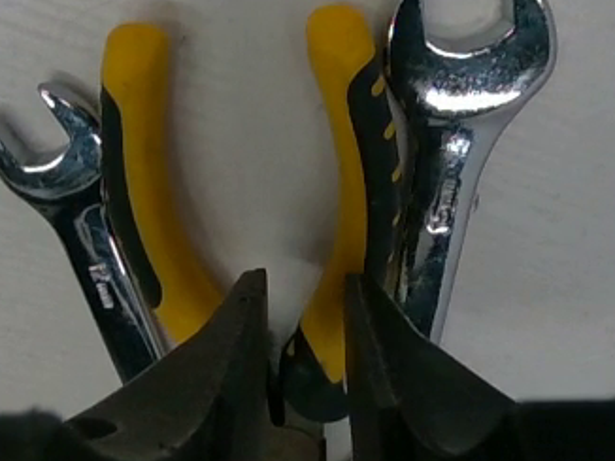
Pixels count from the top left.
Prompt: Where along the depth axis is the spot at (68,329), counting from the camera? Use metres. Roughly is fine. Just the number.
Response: 0.18

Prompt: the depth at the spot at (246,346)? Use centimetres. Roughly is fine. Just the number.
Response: 13

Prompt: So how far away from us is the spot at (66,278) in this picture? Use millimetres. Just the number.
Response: 167

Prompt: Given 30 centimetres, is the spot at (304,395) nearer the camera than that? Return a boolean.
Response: true

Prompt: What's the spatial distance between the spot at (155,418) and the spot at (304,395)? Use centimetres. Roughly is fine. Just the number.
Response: 9

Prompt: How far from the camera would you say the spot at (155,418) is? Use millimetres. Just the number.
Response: 80

